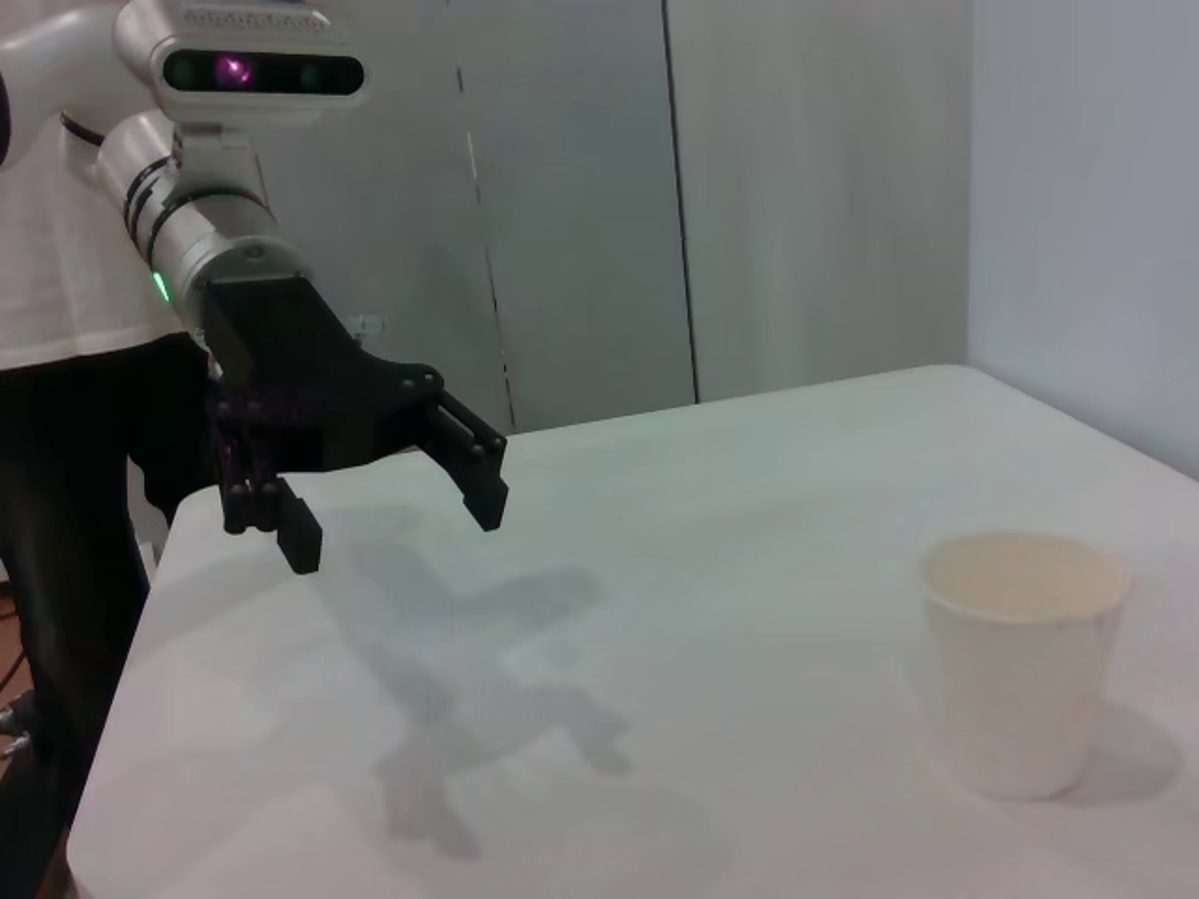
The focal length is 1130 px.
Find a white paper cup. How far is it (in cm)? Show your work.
Position in the image: (1031, 731)
Opposite edges: (1025, 534), (1025, 798)
Apparent size = 798 - 534 = 264 px
Physical size ~ 10.9 cm
Distance = focal length * physical size / apparent size = 1130 * 10.9 / 264 = 46.7 cm
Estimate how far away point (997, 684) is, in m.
0.45
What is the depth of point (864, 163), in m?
1.33
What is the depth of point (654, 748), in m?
0.53
